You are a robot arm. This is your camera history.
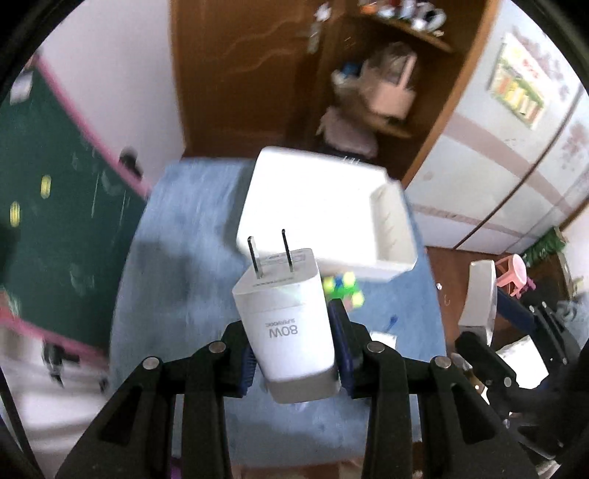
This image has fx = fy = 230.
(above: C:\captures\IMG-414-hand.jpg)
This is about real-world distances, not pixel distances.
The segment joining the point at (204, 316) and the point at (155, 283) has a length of 4.6 in.
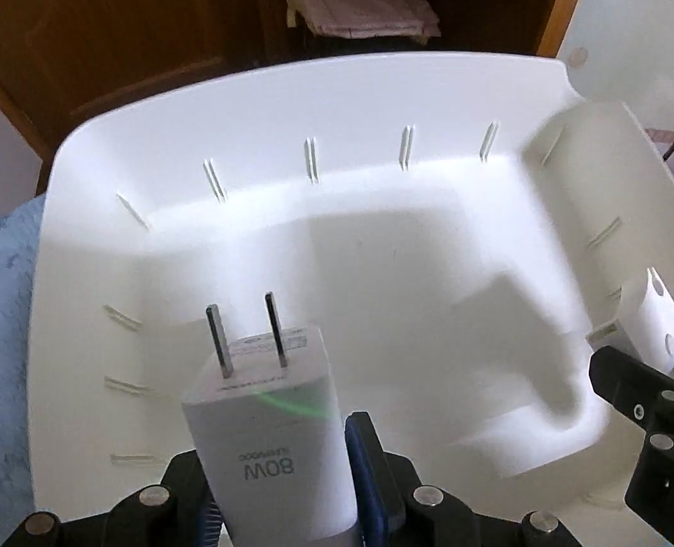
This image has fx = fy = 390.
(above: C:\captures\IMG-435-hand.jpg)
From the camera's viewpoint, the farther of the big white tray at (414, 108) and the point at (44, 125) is the point at (44, 125).
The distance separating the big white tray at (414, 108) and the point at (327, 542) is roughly 8.1 in.
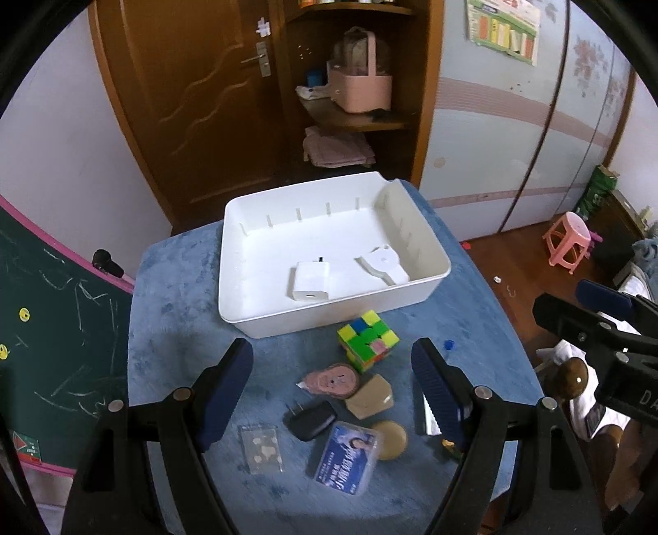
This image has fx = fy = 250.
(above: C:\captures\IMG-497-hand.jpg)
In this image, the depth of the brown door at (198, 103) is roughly 34.7 in.
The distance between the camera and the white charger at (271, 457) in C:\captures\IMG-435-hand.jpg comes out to 2.6 in.
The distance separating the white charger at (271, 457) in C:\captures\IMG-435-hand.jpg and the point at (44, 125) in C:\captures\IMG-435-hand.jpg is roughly 54.1 in.
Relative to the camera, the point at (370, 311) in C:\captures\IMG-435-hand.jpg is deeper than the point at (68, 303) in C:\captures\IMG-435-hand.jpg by 2.7 in.
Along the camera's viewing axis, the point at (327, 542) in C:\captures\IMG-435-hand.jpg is 2.7 in out.
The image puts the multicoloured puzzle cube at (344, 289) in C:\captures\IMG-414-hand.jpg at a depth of 13.8 in.
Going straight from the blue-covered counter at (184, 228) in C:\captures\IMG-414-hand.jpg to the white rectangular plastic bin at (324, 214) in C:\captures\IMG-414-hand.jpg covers 11.8 in.
